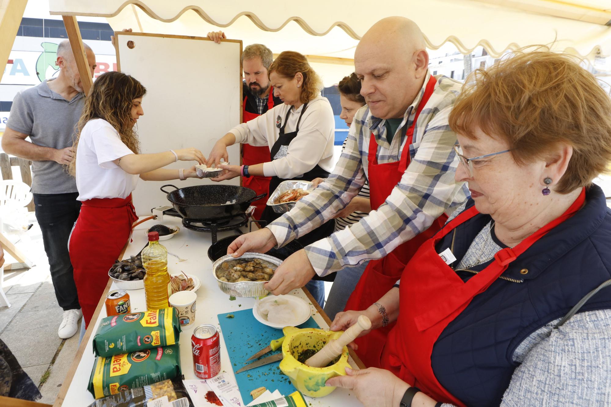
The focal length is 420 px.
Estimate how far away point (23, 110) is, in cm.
221.8
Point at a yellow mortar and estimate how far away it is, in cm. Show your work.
Position in the image: (305, 371)
Endpoints: (294, 327), (325, 395)
Span in the image = √((325 − 294)² + (395 − 327)²) = 75 px
Physical span ≈ 16.6 cm
Distance = focal length × physical span / span in the image = 420 × 16.6 / 75 = 93.0 cm
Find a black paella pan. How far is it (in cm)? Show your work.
Position in the image: (210, 201)
Endpoints: (168, 200), (265, 194)
Span in the image = √((265 − 168)² + (200 − 194)²) = 97 px
Physical span ≈ 44.7 cm
Distance = focal length × physical span / span in the image = 420 × 44.7 / 97 = 193.5 cm
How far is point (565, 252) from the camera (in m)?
0.788
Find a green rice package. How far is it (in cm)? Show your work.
Position in the image: (133, 369)
Endpoints: (89, 382), (179, 357)
Span in the image = √((179 − 89)² + (382 − 357)²) = 93 px
Physical span ≈ 19.5 cm
Distance = focal length × physical span / span in the image = 420 × 19.5 / 93 = 88.1 cm
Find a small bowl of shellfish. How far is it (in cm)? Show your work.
Position in the image: (245, 274)
Endpoints: (214, 277), (281, 263)
Span in the image = √((281 − 214)² + (277 − 263)²) = 68 px
Physical span ≈ 20.9 cm
Distance = focal length × physical span / span in the image = 420 × 20.9 / 68 = 129.1 cm
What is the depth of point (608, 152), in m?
0.793
